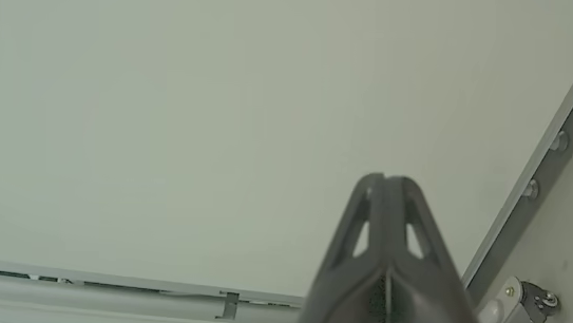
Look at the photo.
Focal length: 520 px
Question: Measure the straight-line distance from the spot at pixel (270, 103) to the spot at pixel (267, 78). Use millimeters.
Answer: approximately 37 mm

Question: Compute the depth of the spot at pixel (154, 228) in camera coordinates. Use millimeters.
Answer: approximately 813 mm

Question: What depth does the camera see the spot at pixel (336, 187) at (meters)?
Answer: approximately 0.760 m

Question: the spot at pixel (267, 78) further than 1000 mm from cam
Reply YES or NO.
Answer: NO

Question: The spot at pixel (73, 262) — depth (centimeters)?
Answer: approximately 85.6 cm

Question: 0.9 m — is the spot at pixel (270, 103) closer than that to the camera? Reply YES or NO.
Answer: YES

